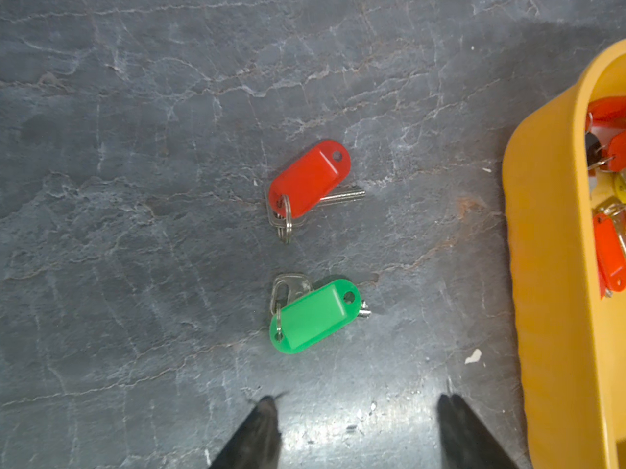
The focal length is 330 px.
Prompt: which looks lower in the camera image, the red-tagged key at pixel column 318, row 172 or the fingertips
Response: The fingertips are lower in the camera image.

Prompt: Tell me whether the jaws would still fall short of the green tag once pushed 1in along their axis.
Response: yes

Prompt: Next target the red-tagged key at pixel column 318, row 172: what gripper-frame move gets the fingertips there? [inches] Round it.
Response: My fingers reach the red-tagged key at pixel column 318, row 172 once I move 1in left, 1in up and 4in forward.

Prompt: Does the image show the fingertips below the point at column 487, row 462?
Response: No.

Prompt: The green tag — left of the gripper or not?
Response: yes

